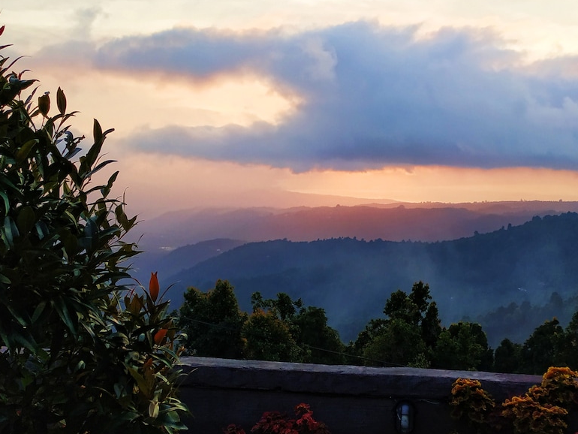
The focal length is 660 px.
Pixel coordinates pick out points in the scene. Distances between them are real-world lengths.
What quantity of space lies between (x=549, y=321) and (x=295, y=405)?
8778 millimetres

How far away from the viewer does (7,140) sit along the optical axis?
75.6 inches

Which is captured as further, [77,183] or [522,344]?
[522,344]

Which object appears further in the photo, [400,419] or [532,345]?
[532,345]

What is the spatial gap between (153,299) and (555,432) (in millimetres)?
2423

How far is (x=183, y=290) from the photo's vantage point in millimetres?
11150

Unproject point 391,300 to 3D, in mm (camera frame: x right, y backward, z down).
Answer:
(1784, -11433, 1455)

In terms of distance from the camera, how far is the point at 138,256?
218cm

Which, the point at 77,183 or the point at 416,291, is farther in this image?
the point at 416,291

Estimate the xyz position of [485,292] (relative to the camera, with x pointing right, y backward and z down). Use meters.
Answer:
(23.38, -77.49, 9.00)

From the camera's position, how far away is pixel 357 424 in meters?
3.97

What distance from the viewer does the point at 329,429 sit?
4.01m

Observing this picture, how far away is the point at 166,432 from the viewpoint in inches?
80.5

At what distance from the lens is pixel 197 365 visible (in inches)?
166

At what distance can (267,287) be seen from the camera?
77923 millimetres

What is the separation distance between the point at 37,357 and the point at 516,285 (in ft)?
259

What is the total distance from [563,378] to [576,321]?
24.2ft

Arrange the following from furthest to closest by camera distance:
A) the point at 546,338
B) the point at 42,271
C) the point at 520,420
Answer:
the point at 546,338, the point at 520,420, the point at 42,271

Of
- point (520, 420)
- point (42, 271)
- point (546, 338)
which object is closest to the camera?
point (42, 271)

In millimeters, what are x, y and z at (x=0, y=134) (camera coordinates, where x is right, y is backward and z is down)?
(-788, -1895, -225)

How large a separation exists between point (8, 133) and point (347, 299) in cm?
7295

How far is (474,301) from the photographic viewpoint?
75.8m

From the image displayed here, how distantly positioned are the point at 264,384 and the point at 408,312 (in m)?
7.32
